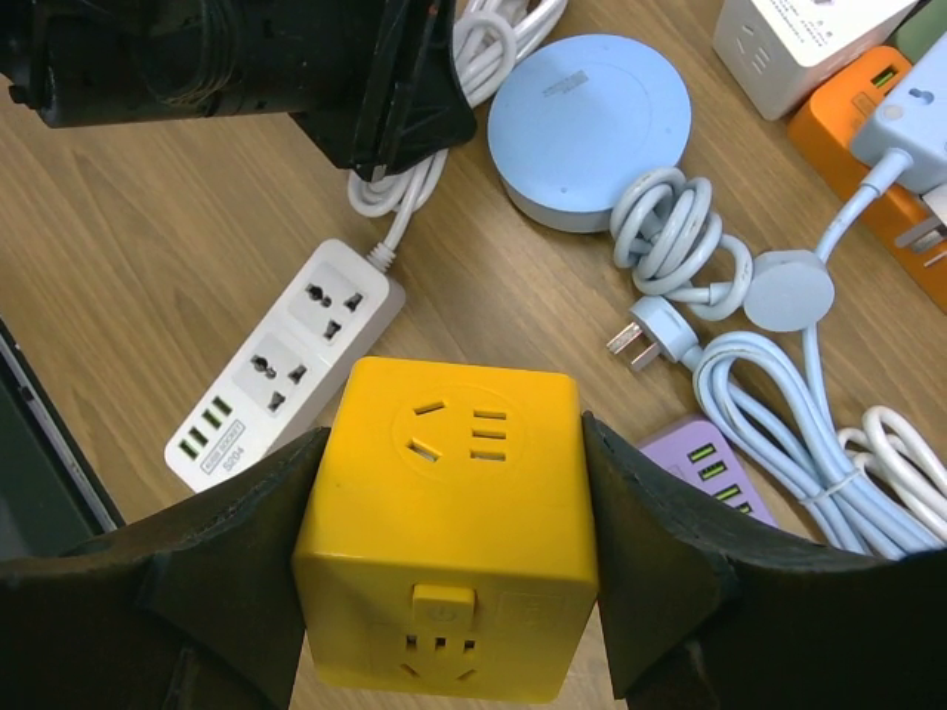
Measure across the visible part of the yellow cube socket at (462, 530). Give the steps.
True size ≈ 5.6 cm
Edges: (306, 517), (593, 542)
Size in pixels = √((593 - 306)² + (542 - 517)²) = 288 px
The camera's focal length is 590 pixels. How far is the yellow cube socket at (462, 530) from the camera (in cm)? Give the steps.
Depth = focal length × true size / size in pixels = 590 × 5.6 / 288 = 11.5 cm
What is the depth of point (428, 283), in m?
0.337
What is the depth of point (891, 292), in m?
0.299
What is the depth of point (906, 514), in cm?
25.8
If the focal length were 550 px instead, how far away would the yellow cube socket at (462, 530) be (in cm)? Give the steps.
Depth = focal length × true size / size in pixels = 550 × 5.6 / 288 = 10.7 cm
